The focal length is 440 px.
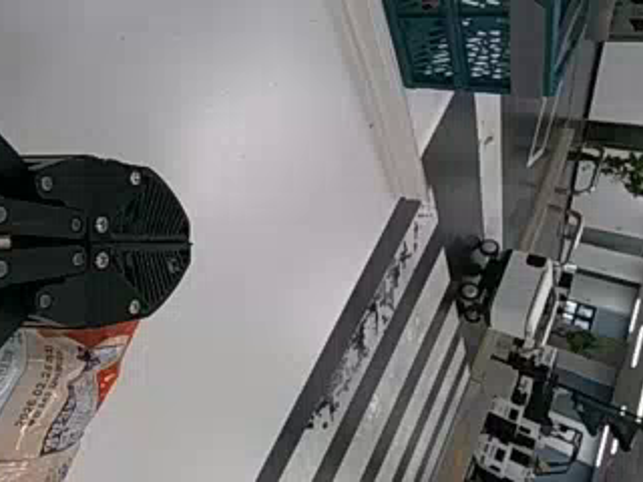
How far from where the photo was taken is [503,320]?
13.312ft

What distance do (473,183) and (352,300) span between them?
1.942 m

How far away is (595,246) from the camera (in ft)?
36.998

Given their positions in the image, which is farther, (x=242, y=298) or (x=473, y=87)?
(x=473, y=87)

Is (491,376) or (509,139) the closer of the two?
(509,139)

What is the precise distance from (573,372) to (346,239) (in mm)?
14866

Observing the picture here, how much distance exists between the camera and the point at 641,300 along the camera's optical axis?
38.228ft

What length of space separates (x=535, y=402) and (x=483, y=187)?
22.011ft

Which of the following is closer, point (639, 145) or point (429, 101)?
point (429, 101)

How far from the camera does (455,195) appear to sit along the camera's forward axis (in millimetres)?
3337

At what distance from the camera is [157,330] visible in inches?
12.11

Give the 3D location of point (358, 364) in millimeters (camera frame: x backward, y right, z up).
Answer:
(-2603, 222, -738)

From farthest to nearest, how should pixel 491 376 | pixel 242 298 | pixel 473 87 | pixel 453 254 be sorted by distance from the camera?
pixel 491 376
pixel 453 254
pixel 473 87
pixel 242 298

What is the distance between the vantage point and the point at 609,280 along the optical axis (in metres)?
12.213

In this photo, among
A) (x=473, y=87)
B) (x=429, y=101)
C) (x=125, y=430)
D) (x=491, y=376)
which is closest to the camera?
(x=125, y=430)

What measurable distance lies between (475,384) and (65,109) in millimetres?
6745

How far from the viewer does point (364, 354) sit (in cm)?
262.6

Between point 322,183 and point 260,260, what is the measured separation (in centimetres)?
10.2

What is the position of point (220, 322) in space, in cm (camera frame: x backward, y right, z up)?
(-35.7, -8.3, -6.7)

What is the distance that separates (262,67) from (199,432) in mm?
301

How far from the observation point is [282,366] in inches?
17.59

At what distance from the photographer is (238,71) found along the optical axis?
1.010ft

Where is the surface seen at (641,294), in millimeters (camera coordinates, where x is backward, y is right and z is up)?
(-11626, 8652, -1442)
